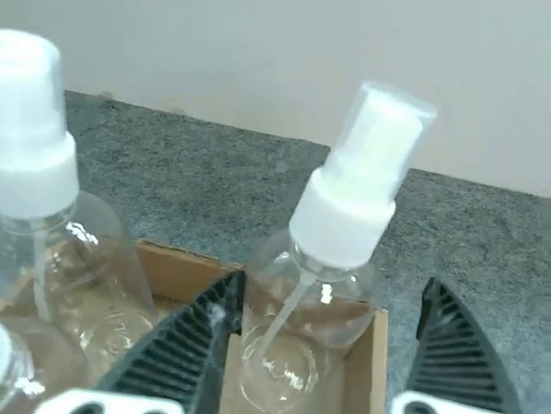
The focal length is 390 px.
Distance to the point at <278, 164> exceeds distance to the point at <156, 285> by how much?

8.9 cm

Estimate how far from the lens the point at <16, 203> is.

9.6 cm

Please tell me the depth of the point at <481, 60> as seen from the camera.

23.1 cm

